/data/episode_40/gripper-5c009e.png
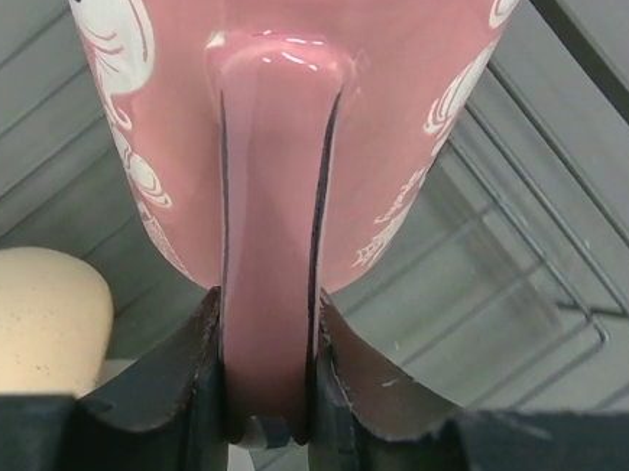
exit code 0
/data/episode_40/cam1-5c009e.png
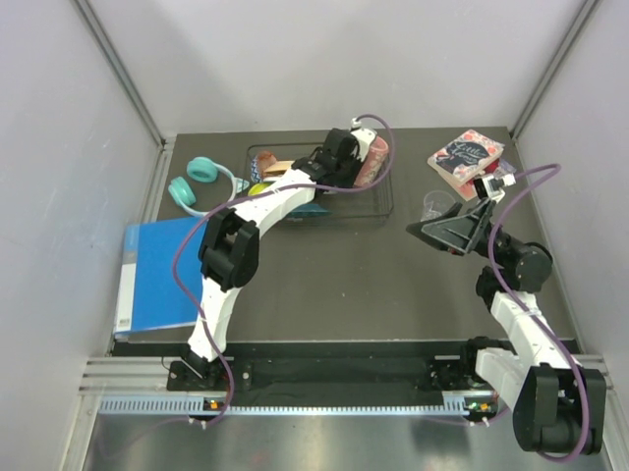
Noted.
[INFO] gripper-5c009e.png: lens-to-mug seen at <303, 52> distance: 7.0 cm
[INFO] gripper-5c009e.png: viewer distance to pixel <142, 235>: 25.8 cm
